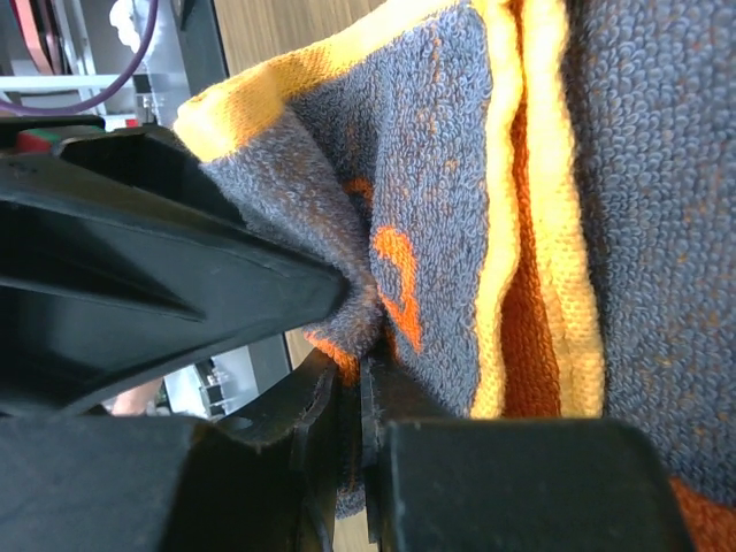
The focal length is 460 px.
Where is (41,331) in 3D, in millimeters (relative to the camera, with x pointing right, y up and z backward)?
(-87, -14, -119)

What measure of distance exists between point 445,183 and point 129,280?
0.08 meters

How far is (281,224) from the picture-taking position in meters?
0.11

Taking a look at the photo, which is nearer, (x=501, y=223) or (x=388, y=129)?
(x=501, y=223)

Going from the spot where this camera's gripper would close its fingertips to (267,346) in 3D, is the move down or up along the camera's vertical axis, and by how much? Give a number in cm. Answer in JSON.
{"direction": "down", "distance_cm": 3.3}

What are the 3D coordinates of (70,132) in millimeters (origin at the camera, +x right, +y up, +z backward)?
(-88, 43, -132)

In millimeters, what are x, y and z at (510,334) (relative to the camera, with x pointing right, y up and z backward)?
(25, -10, -81)

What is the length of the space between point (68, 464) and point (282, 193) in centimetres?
8.3

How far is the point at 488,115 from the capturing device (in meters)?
0.07

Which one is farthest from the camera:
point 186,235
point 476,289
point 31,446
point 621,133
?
point 186,235

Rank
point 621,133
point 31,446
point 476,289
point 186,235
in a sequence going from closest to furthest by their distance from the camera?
point 31,446 < point 621,133 < point 476,289 < point 186,235

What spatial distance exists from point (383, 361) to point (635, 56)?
79 mm

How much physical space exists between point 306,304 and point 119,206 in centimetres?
4.8

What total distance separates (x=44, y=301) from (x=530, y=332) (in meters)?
0.12

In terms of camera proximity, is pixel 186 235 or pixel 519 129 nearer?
pixel 519 129

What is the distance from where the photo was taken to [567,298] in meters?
0.07

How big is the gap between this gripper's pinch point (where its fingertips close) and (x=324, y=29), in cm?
10.3

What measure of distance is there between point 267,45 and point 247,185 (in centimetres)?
12.8

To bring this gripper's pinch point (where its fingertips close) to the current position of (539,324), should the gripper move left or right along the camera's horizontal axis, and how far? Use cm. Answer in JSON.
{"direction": "right", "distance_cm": 3.4}

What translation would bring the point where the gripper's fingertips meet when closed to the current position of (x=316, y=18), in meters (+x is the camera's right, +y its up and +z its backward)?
(-0.013, 0.108, -0.004)

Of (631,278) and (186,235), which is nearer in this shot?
(631,278)

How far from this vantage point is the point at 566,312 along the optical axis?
7.2 centimetres

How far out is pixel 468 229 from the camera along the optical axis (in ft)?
0.27

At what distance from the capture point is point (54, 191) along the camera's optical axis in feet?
0.32

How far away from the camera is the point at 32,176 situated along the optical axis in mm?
97

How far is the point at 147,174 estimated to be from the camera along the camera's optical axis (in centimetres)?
15.8

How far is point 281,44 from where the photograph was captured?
0.622ft
